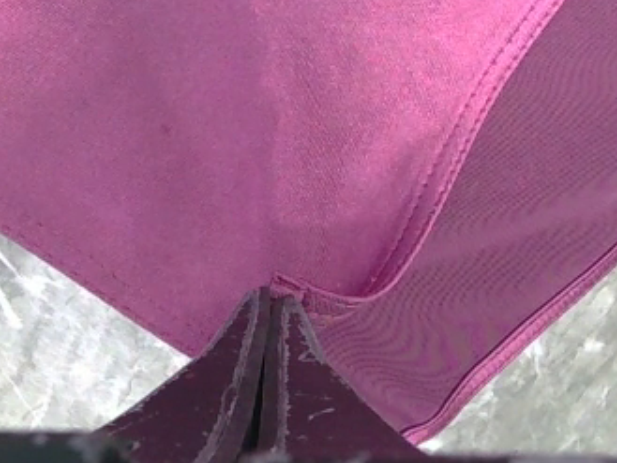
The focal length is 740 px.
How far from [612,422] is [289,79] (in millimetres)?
181

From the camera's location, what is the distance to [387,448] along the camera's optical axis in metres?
0.08

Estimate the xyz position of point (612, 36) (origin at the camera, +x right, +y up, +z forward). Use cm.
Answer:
(8.4, 5.4, 20.3)

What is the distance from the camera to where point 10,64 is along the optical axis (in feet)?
0.53

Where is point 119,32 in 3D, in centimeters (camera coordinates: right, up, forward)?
(-4.3, 4.5, 16.4)

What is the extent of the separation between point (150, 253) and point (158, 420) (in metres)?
0.11

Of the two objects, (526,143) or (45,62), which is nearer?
(45,62)

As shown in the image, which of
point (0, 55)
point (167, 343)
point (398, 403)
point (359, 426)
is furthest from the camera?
point (398, 403)

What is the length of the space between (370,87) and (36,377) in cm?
12.0

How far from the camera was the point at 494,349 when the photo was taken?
239mm

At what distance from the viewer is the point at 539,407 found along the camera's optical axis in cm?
25.5

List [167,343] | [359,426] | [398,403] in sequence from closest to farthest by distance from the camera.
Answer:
[359,426], [167,343], [398,403]

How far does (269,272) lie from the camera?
19.5 centimetres

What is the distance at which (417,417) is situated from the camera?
24.3 cm

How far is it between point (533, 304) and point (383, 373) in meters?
0.05

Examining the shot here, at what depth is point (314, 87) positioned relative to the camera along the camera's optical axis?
181mm

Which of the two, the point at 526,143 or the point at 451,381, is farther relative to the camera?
the point at 451,381

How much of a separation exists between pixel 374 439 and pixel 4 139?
126 millimetres

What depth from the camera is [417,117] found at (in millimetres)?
192

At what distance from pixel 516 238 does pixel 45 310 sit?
13.7 centimetres

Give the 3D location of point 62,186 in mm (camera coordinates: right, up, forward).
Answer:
(-59, 11, 176)

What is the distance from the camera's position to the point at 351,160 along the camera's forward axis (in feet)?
0.62
